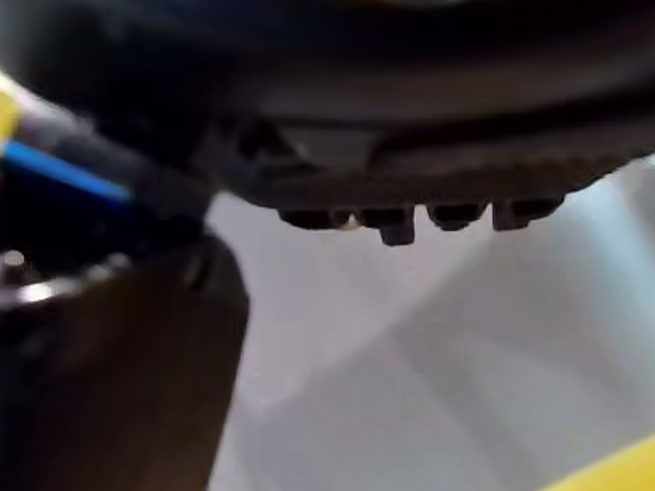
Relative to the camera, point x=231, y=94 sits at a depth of 5.2cm.
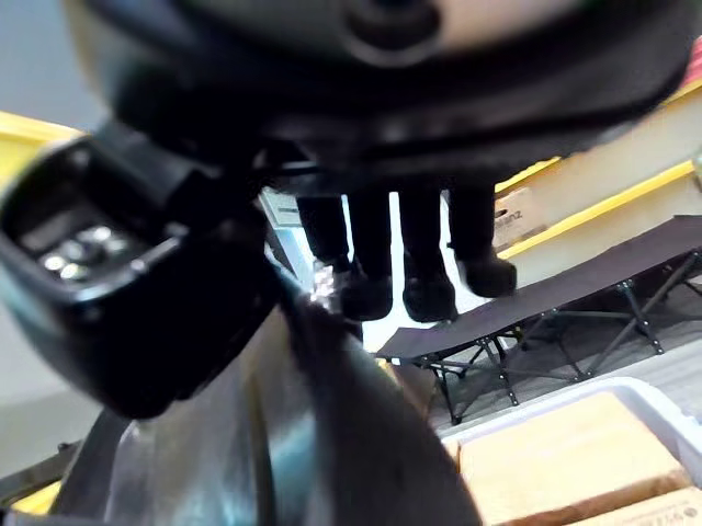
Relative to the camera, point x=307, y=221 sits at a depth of 11.1cm.
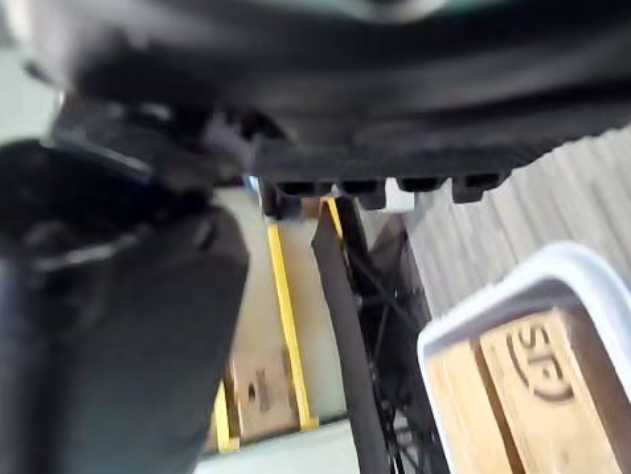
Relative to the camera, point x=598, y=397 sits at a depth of 29.0cm.
